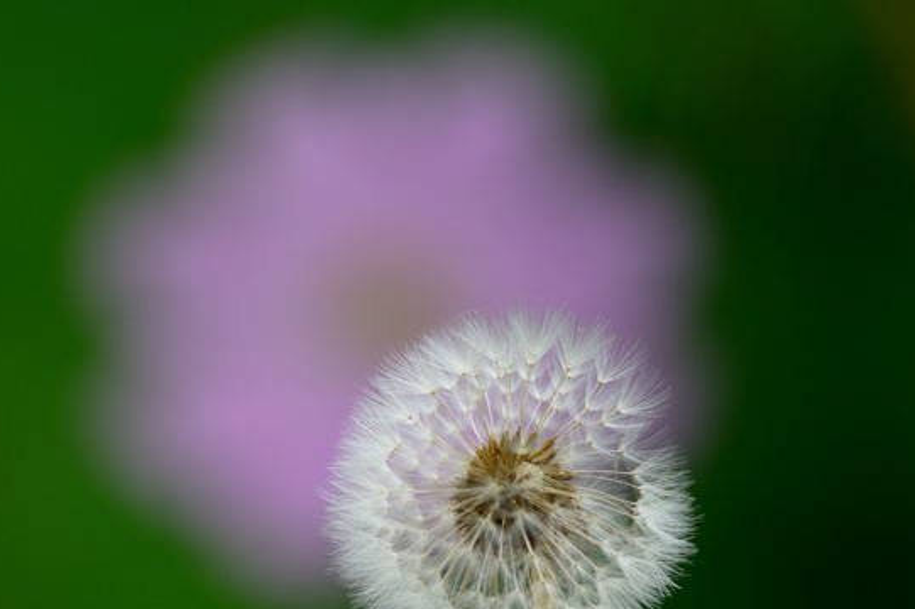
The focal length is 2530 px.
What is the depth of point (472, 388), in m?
0.27
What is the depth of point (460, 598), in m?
0.27
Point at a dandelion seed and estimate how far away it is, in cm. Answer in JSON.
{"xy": [509, 496], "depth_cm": 27.0}
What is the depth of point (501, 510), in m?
0.27
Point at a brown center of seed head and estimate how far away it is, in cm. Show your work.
Location: (509, 491)
Edge pixels: (464, 532), (553, 449)
Size in pixels = sqrt((553 - 464)^2 + (532 - 449)^2) = 122 px
Real size: about 1.3 cm
Depth = focal length * real size / size in pixels = 2530 * 1.3 / 122 = 27.0 cm
